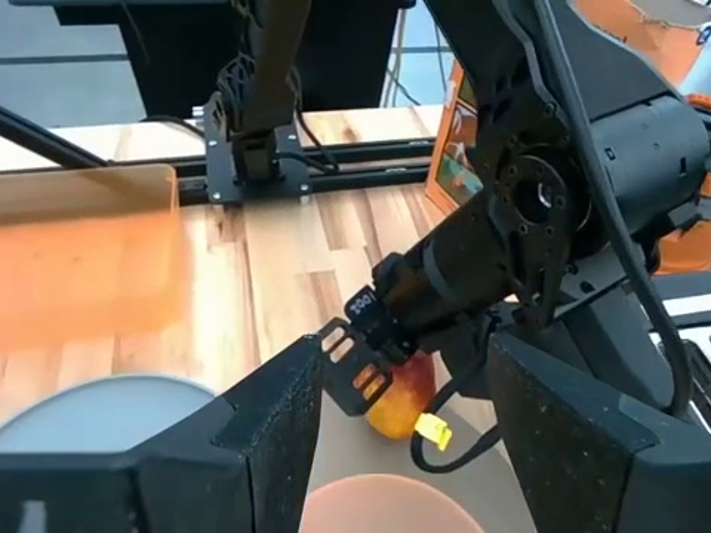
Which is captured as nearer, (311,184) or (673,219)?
(673,219)

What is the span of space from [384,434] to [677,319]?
0.786 ft

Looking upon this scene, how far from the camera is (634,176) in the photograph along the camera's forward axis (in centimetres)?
17.0

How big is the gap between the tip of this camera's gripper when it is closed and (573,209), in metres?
0.103

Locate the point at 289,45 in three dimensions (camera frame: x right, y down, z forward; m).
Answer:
(-0.059, -0.198, 0.432)

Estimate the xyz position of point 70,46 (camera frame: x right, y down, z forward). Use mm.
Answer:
(-1353, -1045, 2302)

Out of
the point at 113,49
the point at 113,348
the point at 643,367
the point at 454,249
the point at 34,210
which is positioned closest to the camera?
the point at 643,367

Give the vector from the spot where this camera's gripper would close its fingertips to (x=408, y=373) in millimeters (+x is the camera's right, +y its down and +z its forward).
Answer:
(25, 57, 234)

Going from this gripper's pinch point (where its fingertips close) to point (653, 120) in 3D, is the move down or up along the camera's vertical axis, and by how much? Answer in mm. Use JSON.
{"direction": "up", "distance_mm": 74}

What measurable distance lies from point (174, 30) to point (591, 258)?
0.933 meters

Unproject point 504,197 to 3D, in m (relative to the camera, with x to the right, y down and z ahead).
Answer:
(0.064, -0.029, 0.205)

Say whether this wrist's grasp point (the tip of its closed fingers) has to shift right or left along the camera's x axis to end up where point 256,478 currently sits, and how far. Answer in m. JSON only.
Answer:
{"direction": "left", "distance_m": 0.025}

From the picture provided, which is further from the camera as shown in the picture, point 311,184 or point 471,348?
point 311,184

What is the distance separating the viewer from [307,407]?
0.087 m

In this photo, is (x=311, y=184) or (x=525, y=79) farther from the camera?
(x=311, y=184)

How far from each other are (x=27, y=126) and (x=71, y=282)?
0.162 metres

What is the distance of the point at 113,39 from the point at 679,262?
262.1cm

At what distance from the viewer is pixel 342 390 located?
281 mm

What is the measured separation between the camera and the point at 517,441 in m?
0.090

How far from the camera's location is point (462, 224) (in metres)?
0.251

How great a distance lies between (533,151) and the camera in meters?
0.184

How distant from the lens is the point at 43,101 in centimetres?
200.9

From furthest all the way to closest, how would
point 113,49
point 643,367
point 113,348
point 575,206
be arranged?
1. point 113,49
2. point 113,348
3. point 643,367
4. point 575,206

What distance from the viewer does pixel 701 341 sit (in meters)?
0.341

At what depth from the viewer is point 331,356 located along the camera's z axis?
29.0cm

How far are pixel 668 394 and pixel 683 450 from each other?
0.607 ft

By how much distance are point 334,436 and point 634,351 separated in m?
0.284
